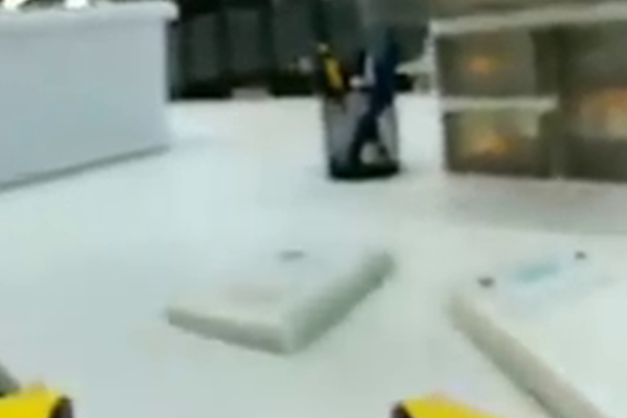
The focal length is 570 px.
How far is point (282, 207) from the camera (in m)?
0.494
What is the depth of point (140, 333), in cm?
28.2
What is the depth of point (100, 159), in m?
0.859
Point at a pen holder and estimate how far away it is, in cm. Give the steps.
Pixel: (357, 121)
Endpoints: (326, 135), (398, 130)
Apparent size = √((398 − 326)² + (135 − 130)²) = 72 px
True size ≈ 7.3 cm
Depth = focal length × true size / apparent size = 570 × 7.3 / 72 = 57.8 cm
